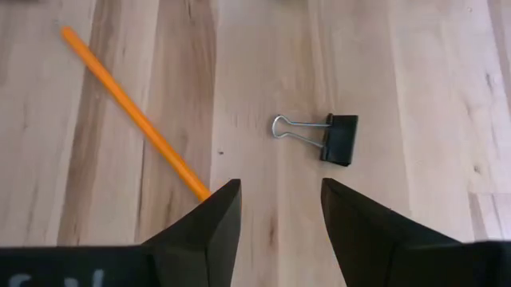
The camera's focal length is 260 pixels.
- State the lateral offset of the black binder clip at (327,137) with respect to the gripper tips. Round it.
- 3 cm to the right.
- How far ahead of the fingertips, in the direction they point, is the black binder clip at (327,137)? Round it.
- Roughly 7 cm.
